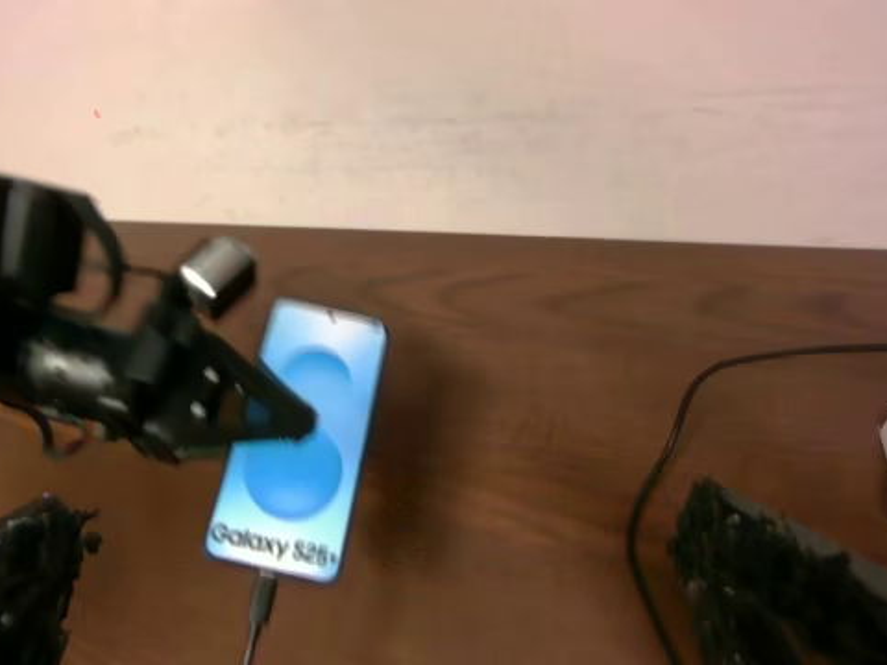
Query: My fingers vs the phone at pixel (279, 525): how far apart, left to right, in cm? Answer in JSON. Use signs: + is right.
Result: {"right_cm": -4.5}
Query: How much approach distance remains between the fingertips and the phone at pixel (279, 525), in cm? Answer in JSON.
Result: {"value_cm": 17.3}
